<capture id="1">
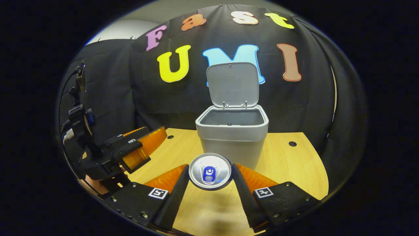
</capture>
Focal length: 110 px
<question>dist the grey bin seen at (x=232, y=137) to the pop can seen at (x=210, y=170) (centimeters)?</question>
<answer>14.4 cm</answer>
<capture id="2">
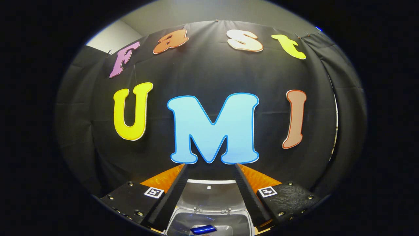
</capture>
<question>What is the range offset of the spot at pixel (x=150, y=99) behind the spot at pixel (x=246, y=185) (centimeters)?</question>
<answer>29.4 cm</answer>
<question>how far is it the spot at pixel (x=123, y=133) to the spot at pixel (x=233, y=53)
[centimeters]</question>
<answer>67.1 cm</answer>
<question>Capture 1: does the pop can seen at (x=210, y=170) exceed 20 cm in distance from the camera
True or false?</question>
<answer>False</answer>
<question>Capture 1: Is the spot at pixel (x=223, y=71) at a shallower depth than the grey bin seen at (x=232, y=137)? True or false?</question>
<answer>False</answer>
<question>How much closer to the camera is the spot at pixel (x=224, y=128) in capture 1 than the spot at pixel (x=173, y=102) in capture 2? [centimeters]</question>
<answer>11.6 cm</answer>
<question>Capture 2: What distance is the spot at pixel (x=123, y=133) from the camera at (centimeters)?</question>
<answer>38.4 cm</answer>
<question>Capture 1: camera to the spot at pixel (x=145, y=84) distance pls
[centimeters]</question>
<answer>74.5 cm</answer>
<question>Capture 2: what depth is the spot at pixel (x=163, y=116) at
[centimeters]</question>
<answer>37.6 cm</answer>
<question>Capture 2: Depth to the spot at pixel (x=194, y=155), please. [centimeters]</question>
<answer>36.1 cm</answer>
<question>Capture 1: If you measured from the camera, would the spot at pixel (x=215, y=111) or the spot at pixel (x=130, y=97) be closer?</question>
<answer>The spot at pixel (x=215, y=111)</answer>
